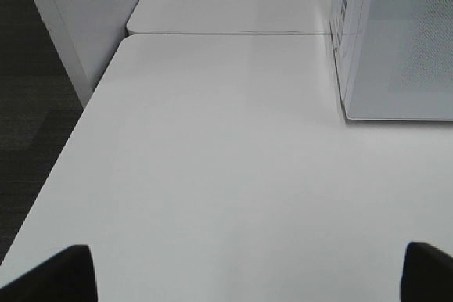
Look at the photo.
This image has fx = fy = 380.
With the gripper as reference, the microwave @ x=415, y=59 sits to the right.
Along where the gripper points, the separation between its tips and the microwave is 35.0 cm.
